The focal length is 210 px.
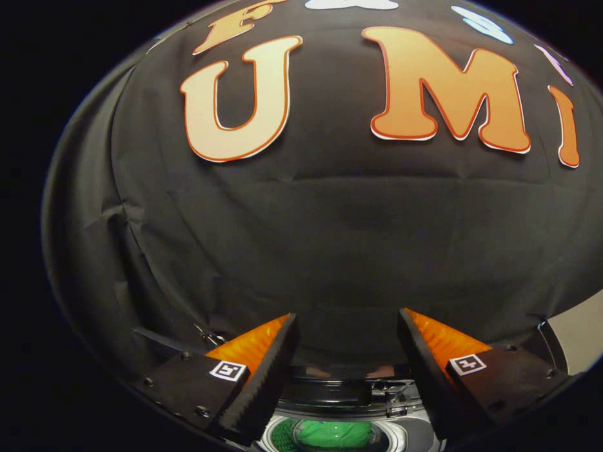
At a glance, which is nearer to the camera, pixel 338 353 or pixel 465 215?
pixel 465 215

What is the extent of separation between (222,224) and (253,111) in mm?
306

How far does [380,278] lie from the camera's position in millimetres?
444

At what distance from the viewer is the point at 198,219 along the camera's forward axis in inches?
20.66

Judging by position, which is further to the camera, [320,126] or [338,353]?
[338,353]

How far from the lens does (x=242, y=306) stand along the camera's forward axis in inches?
25.50

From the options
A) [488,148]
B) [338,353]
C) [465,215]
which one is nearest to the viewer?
[488,148]

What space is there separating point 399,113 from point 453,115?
0.335 feet

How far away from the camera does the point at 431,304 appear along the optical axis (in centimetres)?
44.5

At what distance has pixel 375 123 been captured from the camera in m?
0.304

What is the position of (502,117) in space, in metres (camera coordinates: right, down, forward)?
(0.368, -0.259, 0.210)

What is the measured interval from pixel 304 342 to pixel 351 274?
0.415 meters

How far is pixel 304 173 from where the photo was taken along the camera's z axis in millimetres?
382

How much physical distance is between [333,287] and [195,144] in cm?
52.1

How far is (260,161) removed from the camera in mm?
396

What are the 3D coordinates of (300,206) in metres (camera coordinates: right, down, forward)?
(-0.003, -0.043, 0.415)

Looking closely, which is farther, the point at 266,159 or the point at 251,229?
the point at 251,229

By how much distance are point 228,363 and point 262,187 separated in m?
0.385

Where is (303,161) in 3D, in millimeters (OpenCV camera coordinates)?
(0, -135, 372)

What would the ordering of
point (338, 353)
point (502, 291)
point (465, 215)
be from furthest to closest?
point (338, 353) > point (502, 291) > point (465, 215)

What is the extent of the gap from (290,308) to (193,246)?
1.175 ft

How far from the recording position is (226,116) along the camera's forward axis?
0.373 meters

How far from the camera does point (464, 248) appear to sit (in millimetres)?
359
